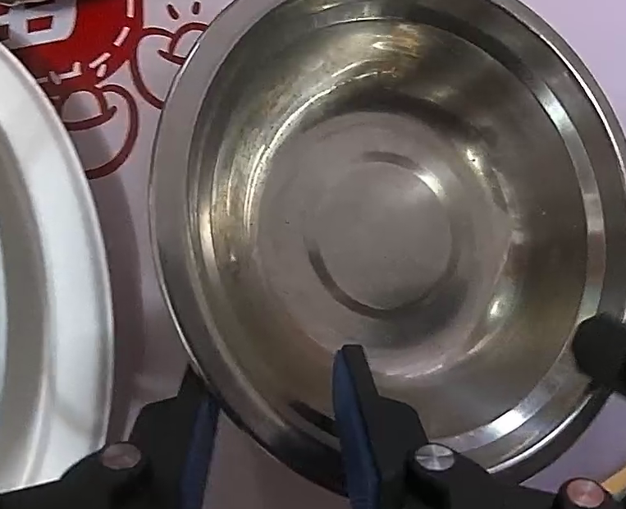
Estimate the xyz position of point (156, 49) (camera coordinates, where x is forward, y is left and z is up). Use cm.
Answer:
(15.7, 5.3, 7.0)

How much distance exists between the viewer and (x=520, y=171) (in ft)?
0.555

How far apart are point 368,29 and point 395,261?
0.250 ft

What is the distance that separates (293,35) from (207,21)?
5.1cm

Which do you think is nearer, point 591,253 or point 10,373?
point 10,373

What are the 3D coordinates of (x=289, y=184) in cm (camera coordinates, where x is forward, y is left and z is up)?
(15.9, 0.7, 2.2)

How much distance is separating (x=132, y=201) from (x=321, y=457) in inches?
3.74

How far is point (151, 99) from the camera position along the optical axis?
15.4 cm

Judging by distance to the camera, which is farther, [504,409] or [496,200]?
[496,200]

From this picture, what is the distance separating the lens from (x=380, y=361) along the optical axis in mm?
160

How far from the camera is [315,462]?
0.105m

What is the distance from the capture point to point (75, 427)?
118 millimetres

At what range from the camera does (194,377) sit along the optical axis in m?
0.104

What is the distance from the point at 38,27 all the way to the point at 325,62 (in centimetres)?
10.2

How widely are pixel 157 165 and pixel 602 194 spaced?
5.51 inches

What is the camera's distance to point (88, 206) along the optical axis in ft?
0.417

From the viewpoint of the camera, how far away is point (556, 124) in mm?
157

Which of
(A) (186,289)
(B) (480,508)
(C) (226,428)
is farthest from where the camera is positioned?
(C) (226,428)

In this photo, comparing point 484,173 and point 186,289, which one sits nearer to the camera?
point 186,289

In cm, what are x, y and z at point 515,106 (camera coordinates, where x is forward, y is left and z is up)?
(16.2, -7.2, 5.1)

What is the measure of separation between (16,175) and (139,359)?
6.5 cm

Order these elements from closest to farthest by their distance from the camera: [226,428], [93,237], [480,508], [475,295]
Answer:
[480,508] → [93,237] → [226,428] → [475,295]

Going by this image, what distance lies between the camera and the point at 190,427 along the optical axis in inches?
3.50
